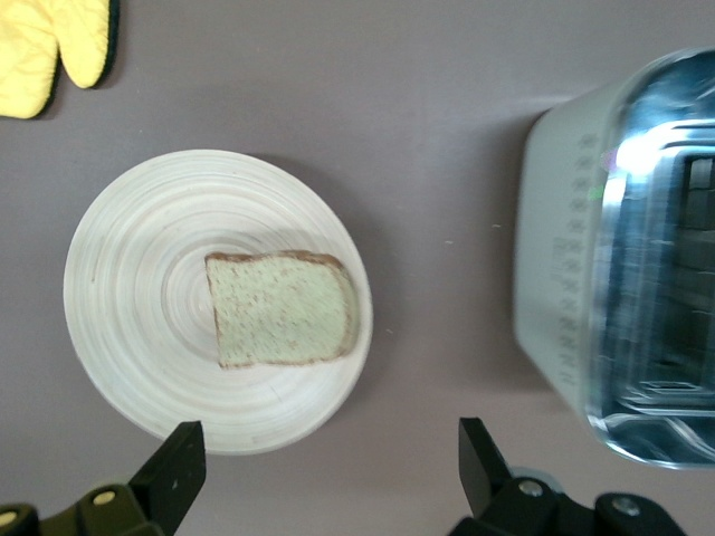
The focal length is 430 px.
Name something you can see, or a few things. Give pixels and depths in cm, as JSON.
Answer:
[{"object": "plate", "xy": [134, 324], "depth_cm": 44.8}, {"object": "bread", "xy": [285, 309], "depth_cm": 41.6}, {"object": "toaster", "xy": [627, 300], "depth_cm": 25.1}]

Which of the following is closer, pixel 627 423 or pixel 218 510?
pixel 627 423

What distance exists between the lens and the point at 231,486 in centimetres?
49.4

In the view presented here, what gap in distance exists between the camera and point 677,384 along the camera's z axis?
0.859 feet

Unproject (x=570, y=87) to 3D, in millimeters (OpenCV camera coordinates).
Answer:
(194, -168, 396)

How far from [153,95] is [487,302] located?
38.9 cm

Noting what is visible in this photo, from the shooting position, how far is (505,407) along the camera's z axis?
1.499 ft

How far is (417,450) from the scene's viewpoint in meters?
0.472

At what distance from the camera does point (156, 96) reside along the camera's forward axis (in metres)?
0.419

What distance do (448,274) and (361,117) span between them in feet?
0.574

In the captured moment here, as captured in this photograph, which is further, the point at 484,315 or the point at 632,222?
the point at 484,315

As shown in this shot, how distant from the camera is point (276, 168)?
0.386 meters

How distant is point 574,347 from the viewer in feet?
0.913

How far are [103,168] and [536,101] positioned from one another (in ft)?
1.412

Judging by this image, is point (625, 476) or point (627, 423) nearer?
point (627, 423)

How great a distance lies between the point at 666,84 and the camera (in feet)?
0.749

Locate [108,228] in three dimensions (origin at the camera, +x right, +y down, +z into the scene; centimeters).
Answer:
(-24.5, -4.0, 41.9)

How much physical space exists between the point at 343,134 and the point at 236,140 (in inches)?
4.18
